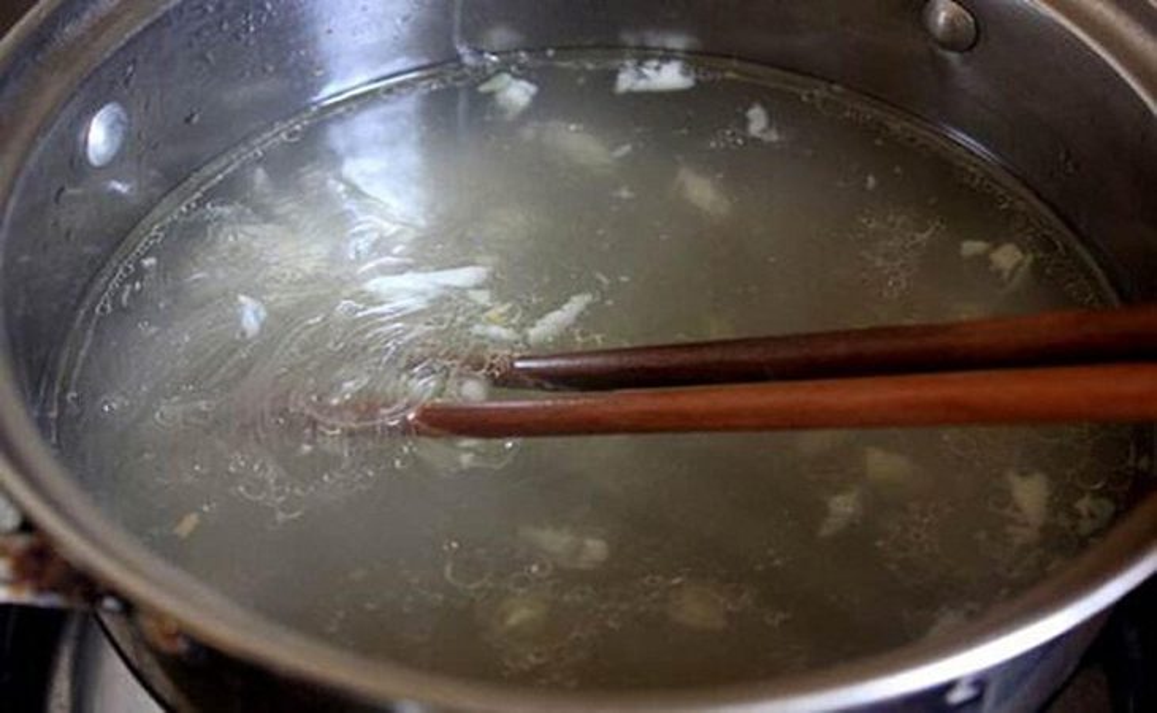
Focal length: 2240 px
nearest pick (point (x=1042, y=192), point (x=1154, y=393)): point (x=1154, y=393)
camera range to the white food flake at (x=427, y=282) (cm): 45
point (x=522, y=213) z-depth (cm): 47
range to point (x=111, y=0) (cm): 42
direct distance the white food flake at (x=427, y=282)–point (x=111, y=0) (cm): 8
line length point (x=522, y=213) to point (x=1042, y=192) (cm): 11
